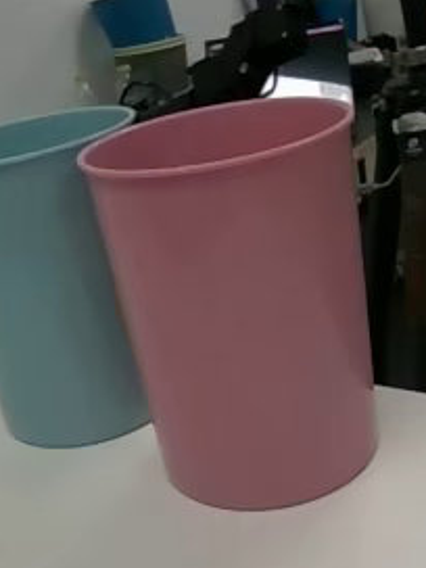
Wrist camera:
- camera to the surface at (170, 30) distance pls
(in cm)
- 219.2 centimeters from the camera.
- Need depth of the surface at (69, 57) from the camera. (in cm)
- That's 212.1 centimeters.
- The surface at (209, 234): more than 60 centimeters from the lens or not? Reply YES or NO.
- NO.
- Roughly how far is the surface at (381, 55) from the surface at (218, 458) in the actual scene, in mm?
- Looks like 2199 millimeters.
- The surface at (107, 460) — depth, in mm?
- Somewhere near 588 millimeters.
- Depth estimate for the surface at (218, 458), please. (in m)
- Roughly 0.495 meters.
